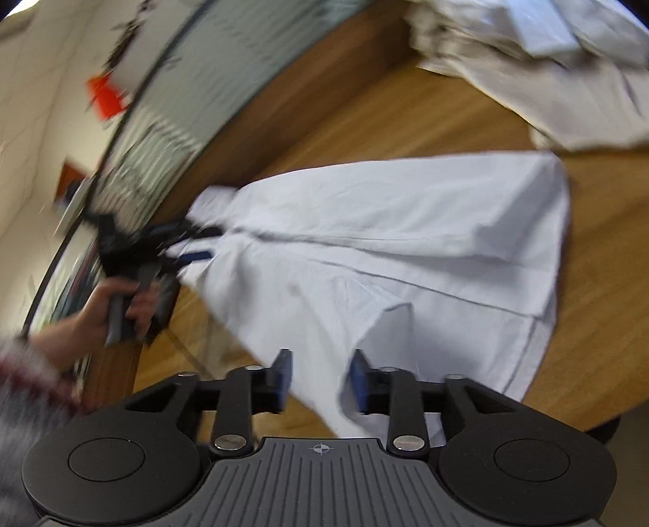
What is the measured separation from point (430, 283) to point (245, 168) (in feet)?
1.856

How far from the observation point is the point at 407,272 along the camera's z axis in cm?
23.1

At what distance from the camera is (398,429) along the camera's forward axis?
6.1 cm

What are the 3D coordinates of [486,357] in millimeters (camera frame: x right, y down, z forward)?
(98, 46, 163)

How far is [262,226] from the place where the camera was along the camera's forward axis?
0.415 metres

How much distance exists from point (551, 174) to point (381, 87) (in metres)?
0.381

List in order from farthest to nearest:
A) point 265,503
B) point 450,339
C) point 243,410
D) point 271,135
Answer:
point 271,135
point 450,339
point 243,410
point 265,503

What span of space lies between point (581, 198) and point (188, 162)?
727mm

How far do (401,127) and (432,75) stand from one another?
0.409ft

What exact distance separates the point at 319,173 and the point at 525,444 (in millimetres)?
380

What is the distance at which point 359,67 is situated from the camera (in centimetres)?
46.0

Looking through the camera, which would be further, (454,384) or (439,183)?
(439,183)

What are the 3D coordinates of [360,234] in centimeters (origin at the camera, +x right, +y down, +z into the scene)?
(3.2, -4.4, 27.8)

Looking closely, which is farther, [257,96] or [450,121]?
[257,96]

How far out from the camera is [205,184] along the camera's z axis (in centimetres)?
67.5

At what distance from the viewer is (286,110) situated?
1.758ft

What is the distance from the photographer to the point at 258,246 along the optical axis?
1.253 ft

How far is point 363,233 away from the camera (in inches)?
10.84

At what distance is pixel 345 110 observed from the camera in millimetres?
492

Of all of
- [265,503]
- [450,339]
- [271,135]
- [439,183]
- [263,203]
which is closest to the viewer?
[265,503]

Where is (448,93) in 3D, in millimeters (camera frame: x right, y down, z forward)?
(157, -240, 310)

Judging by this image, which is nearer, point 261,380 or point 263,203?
point 261,380

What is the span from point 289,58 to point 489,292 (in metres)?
0.536
